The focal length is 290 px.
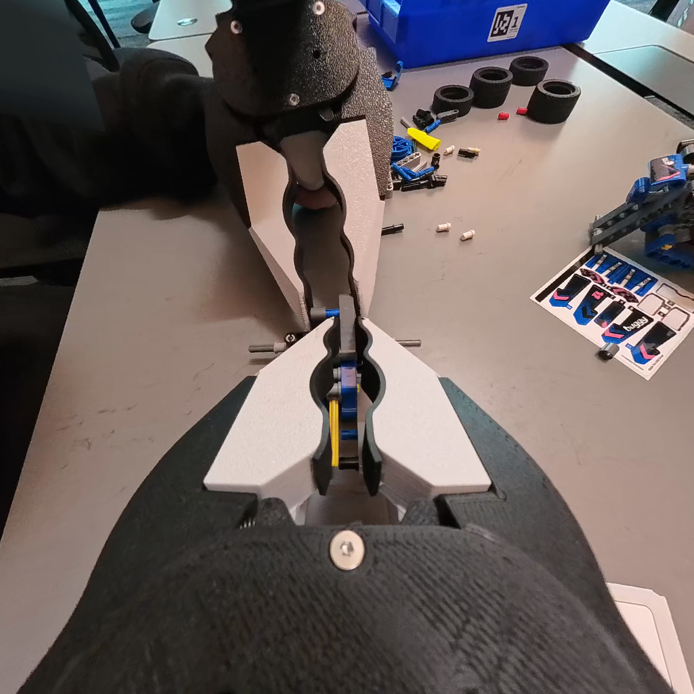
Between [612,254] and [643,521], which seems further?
[612,254]

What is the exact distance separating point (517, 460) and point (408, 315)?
139mm

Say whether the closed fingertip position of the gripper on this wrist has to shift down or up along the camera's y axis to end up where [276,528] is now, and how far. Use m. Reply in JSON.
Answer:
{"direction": "down", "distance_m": 0.047}

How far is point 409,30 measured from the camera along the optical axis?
35.0cm

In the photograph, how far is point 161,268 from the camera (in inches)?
9.02

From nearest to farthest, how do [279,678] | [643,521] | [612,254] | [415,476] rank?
[279,678]
[415,476]
[643,521]
[612,254]

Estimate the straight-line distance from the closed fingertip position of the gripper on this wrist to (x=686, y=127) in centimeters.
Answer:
42.4

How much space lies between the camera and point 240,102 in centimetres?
14.6

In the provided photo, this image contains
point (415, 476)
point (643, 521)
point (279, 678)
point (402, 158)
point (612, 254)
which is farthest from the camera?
point (402, 158)

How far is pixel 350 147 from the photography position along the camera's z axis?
0.15 metres

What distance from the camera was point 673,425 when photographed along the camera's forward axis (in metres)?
0.16

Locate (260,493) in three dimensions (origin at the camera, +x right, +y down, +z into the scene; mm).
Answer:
(-19, 32, 62)

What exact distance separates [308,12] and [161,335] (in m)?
0.20

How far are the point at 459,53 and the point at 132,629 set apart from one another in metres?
0.58

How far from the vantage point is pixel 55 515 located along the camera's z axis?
148 mm

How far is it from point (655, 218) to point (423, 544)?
0.26 metres

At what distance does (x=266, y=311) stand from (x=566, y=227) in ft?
0.81

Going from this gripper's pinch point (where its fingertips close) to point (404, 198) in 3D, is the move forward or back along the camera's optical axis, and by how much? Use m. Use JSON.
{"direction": "forward", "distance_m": 0.107}

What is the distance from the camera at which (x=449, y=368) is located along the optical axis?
17.9 cm

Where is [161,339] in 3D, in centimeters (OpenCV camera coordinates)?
(-12.6, -0.5, 19.8)

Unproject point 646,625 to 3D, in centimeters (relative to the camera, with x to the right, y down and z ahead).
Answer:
(12.2, 11.3, 11.9)

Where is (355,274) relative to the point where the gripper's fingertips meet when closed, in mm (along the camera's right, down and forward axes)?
(4, -24, 4)

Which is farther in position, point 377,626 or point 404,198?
point 404,198

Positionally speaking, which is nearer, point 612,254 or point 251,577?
point 251,577

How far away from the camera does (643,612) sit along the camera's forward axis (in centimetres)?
12.0

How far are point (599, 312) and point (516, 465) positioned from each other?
18.8cm

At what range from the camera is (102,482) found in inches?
6.10
